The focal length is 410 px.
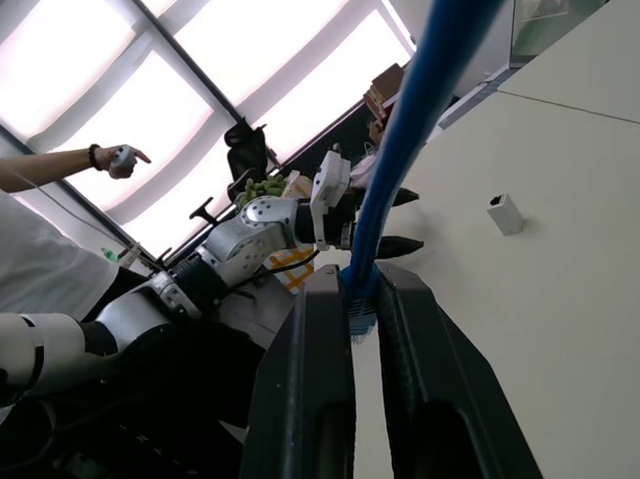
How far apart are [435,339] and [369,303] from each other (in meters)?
0.028

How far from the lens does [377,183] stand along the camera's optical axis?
6.8 centimetres

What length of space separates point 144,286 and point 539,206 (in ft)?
1.321

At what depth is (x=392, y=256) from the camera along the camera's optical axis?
1.480ft

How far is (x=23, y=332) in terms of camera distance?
1.080 ft

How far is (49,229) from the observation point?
89.1cm

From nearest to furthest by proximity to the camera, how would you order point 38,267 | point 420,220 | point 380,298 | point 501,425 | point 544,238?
point 501,425
point 380,298
point 544,238
point 420,220
point 38,267

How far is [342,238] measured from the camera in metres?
0.441

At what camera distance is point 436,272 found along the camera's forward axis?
42.3 cm

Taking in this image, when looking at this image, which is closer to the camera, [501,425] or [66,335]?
[501,425]

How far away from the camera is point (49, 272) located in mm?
862

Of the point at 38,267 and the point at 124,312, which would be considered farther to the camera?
the point at 38,267

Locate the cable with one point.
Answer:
[414,115]

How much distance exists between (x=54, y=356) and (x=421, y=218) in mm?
419

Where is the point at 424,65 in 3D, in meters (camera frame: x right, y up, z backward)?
(0.014, 0.023, -0.053)

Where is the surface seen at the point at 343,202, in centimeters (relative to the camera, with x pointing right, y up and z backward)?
(2.5, 3.9, -44.2)

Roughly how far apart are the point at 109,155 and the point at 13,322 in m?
0.764

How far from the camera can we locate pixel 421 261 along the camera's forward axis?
0.455 metres
